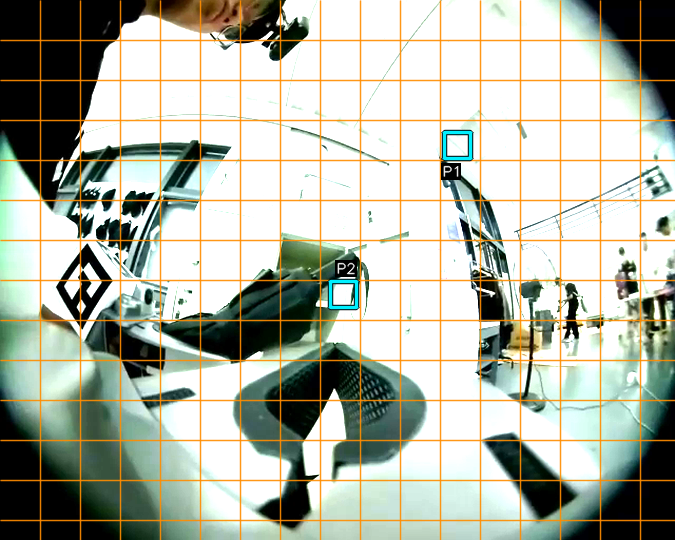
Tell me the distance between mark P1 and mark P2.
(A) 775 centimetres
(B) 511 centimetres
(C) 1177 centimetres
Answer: (B) 511 centimetres
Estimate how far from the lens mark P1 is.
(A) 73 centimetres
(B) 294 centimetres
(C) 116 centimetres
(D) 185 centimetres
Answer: (B) 294 centimetres
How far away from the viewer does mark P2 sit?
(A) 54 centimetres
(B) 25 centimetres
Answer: (A) 54 centimetres
